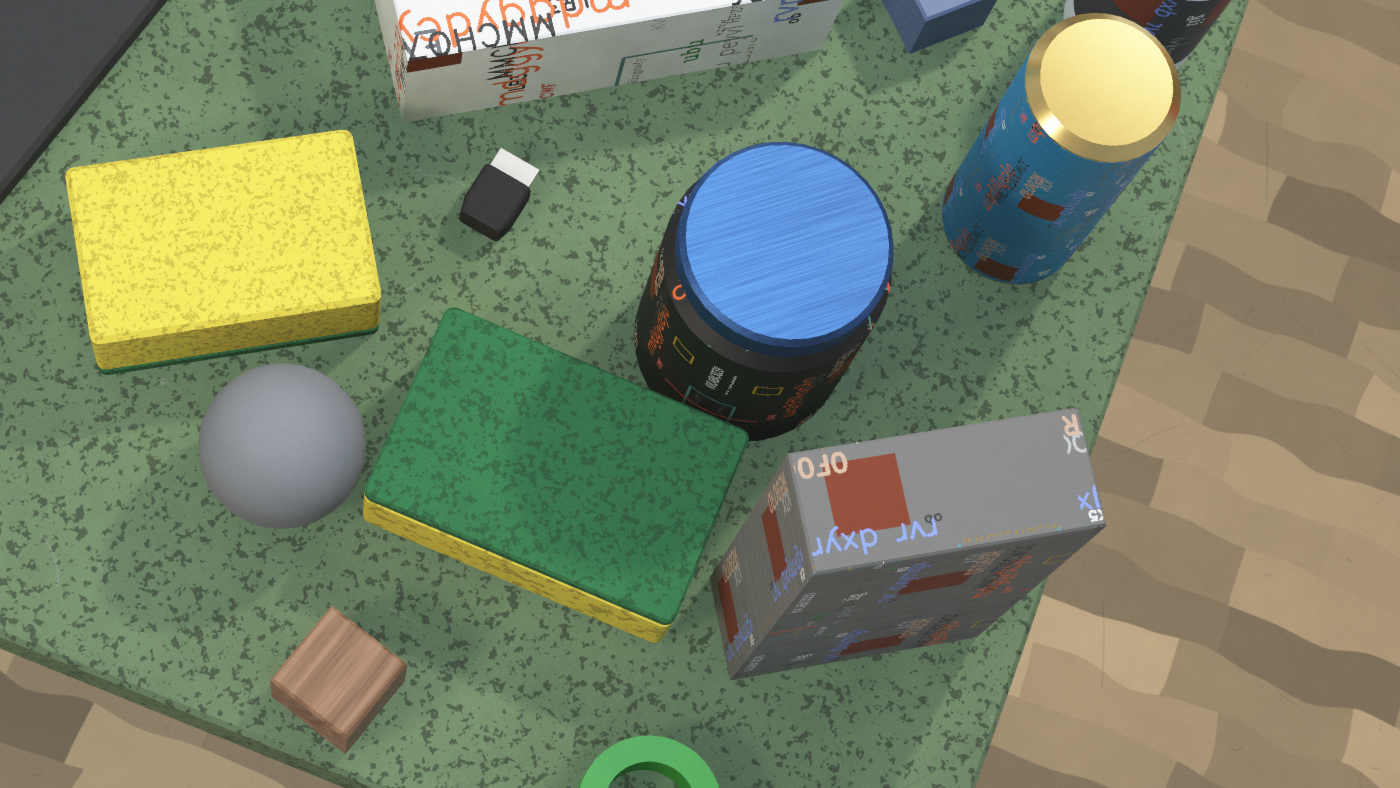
<question>Could you work out the distance between the plug @ (498, 195) and the cube @ (338, 679)?</question>
<answer>190 mm.</answer>
<question>How far is the box @ (903, 541) from where the picture was taken?</question>
<answer>803 mm.</answer>
<question>What's the camera's distance to the sponge @ (553, 475)?</question>
<answer>932 mm.</answer>
<question>If you measured straight from the box @ (903, 541) to the sponge @ (553, 475) with a ruler, what would you get?</question>
<answer>170 mm.</answer>
<question>Let me know the depth of the plug @ (498, 195).</question>
<answer>983 mm.</answer>
